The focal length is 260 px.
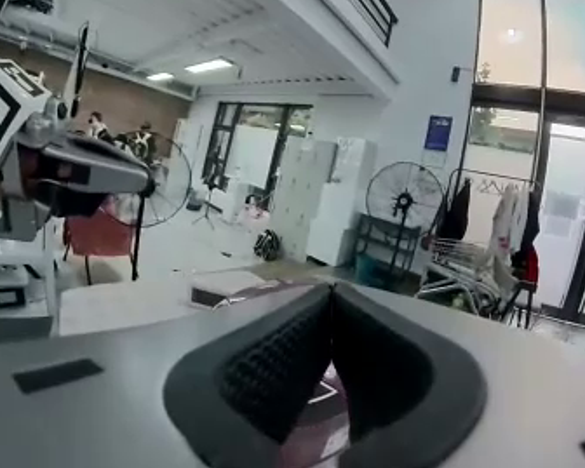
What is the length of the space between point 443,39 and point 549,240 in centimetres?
302.1

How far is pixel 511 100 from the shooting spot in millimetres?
2286

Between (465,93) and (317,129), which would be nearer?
(465,93)

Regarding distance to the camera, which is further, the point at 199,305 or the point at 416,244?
the point at 416,244

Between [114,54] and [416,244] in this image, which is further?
[114,54]

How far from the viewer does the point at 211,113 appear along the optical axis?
18.038 ft

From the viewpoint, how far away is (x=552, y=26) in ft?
5.546

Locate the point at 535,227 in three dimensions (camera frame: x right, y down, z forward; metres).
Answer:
(2.386, 0.083, 2.019)

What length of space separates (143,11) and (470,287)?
193.34 inches

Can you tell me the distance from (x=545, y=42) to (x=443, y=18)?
4.928 feet

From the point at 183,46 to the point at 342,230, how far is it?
349.2 cm

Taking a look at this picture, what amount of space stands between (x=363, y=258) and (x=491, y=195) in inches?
68.08

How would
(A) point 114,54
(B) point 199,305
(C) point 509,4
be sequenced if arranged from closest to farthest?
(B) point 199,305, (C) point 509,4, (A) point 114,54

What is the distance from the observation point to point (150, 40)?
11.000 feet

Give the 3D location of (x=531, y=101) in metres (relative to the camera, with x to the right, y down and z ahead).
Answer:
(2.908, -1.444, 2.121)

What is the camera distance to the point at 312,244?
3637 mm

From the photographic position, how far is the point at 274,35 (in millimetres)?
2588

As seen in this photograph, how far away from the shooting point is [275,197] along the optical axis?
4.139m

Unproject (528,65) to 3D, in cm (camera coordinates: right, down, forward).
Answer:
(298.9, -197.5, 205.0)

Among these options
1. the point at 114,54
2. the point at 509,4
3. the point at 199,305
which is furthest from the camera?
the point at 114,54

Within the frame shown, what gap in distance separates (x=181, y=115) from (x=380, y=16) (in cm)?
486.5

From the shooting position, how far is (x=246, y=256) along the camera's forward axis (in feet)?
12.756

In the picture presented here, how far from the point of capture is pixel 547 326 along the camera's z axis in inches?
86.73
